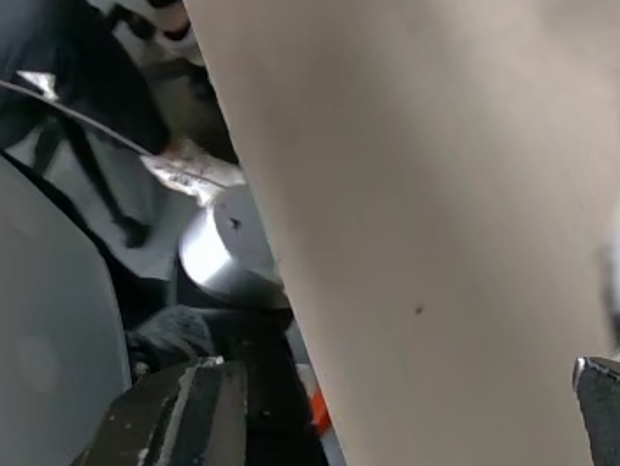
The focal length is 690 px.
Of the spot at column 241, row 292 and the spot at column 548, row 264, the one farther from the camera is the spot at column 241, row 292.
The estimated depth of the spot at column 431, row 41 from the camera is twenty-six centimetres.
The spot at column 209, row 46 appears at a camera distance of thirty-two centimetres.
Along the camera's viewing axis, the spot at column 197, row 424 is seven centimetres out.
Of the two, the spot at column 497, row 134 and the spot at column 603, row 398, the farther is the spot at column 497, row 134.
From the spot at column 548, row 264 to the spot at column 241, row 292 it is twenty-five centimetres.
